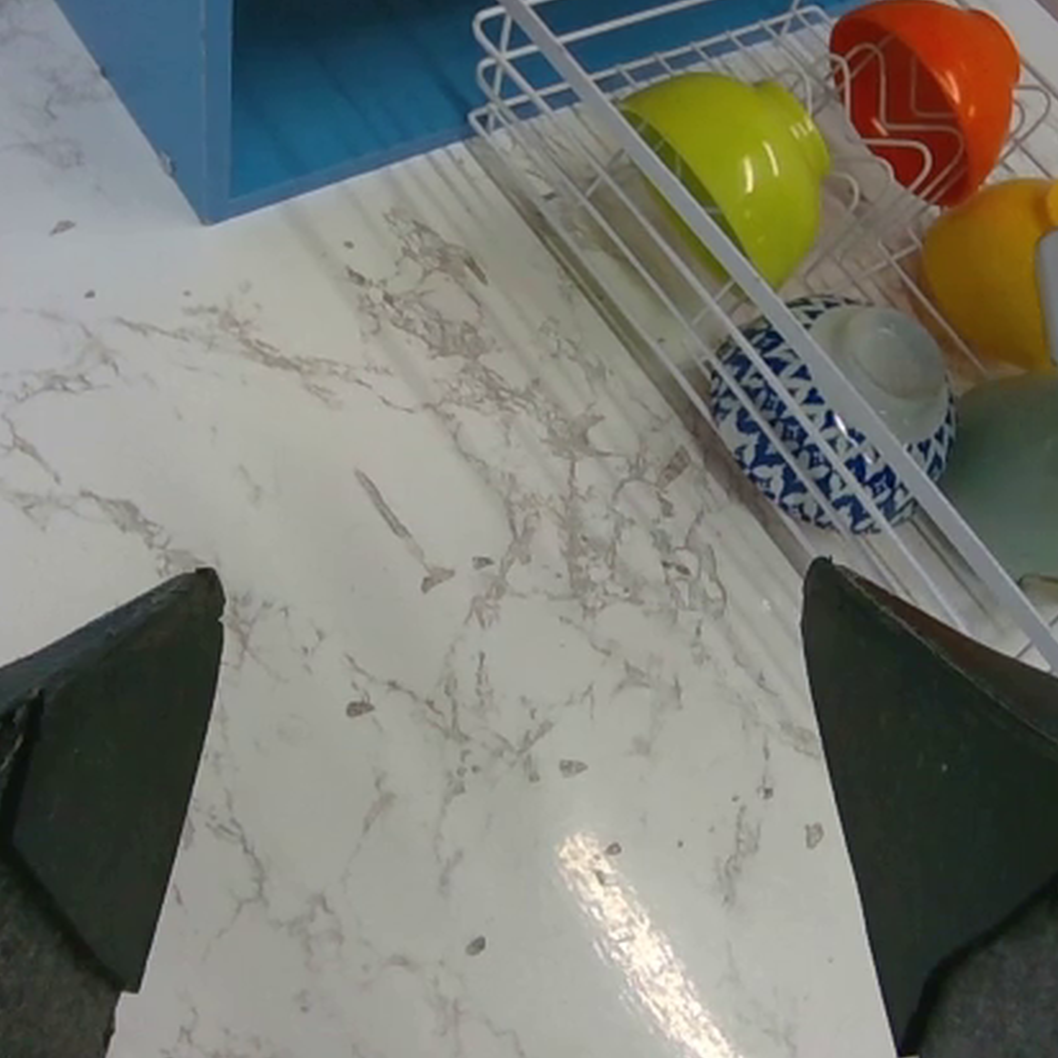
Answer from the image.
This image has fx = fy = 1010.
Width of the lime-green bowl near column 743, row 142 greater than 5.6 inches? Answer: no
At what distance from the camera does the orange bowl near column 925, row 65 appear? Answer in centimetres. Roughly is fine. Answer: Roughly 46 centimetres.
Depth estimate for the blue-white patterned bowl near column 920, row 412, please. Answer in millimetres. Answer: Estimated at 422 millimetres.
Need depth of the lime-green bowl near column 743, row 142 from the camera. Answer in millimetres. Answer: I'd estimate 411 millimetres.
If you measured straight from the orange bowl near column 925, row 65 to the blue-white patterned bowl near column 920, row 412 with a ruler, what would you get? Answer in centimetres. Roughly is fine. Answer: About 17 centimetres.
